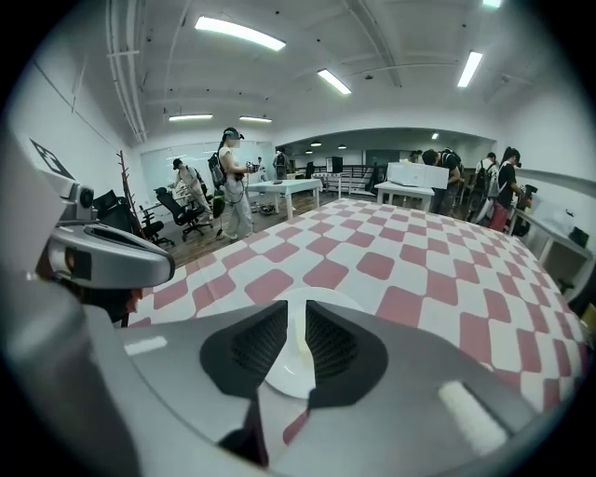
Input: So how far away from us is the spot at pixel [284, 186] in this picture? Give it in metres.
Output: 1.77 m
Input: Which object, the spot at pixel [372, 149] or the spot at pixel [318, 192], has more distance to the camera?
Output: The spot at pixel [372, 149]
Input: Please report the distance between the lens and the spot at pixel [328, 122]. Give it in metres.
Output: 3.81 m
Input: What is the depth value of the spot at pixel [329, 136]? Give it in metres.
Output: 4.72 m
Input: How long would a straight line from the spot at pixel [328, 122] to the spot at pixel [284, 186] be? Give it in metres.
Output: 3.81 m
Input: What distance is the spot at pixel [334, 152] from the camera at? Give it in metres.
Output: 4.95 m
